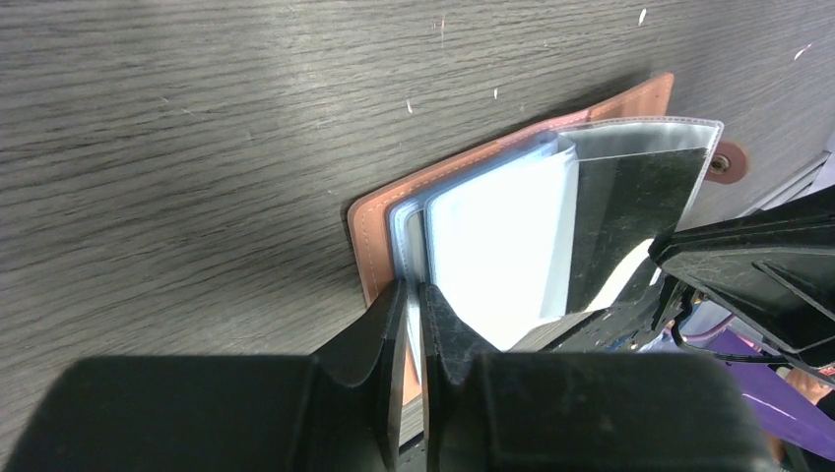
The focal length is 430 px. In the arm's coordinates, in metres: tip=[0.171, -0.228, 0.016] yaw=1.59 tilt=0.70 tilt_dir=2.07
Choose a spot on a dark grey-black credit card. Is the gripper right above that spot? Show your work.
Dark grey-black credit card: pixel (630, 206)
Spot straight below the gripper: (408, 289)
Gap right in the image ≈ 0.089 m
Gap up in the image ≈ 0.016 m
Image right, in the arm's axes = (cos(yaw), sin(yaw)) = (cos(1.59), sin(1.59)) = (-0.019, 1.000)
Image up, in the arm's axes = (-sin(yaw), cos(yaw)) = (-1.000, -0.019)
Move = gap right · image right + gap up · image up = 0.089 · (-0.019, 1.000) + 0.016 · (-1.000, -0.019) = (-0.018, 0.089) m
Goal = tip + move = (0.171, -0.228) + (-0.018, 0.089) = (0.153, -0.139) m
Distance to move = √((-0.018)² + 0.089²) = 0.091 m
Lined up (within 0.02 m)? 0.091 ≥ 0.02, so no
